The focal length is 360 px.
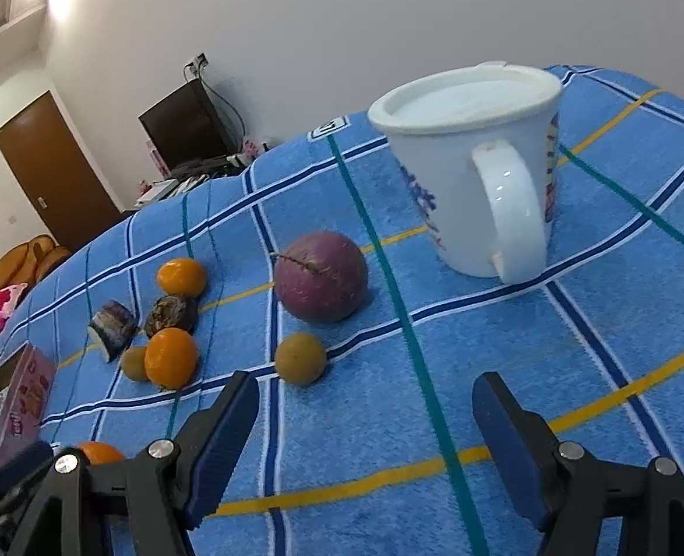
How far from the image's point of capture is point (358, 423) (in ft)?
0.484

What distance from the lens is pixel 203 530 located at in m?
0.132

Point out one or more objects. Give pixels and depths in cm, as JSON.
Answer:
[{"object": "small brown fruit", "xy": [300, 359], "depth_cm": 17.2}]

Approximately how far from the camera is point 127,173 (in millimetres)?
3009

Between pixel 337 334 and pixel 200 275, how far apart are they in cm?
14.4

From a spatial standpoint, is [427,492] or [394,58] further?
[394,58]

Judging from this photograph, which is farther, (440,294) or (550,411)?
(440,294)

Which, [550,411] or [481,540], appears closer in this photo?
[481,540]

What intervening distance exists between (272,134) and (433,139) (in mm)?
1630

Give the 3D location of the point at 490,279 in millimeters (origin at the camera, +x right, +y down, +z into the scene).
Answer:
(82, 1, 187)

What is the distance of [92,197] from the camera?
138.39 inches

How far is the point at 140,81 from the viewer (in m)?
1.847

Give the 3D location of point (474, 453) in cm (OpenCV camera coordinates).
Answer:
(4.9, 6.5, 11.5)

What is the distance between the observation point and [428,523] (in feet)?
0.332

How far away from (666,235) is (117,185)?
4.359m

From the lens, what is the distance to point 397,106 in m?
0.174

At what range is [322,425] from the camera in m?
0.156

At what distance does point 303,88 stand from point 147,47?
1212mm
